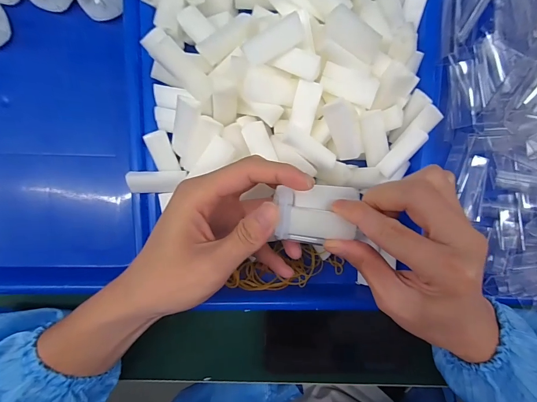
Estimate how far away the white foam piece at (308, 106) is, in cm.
25.6
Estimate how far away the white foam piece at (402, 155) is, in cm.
26.9
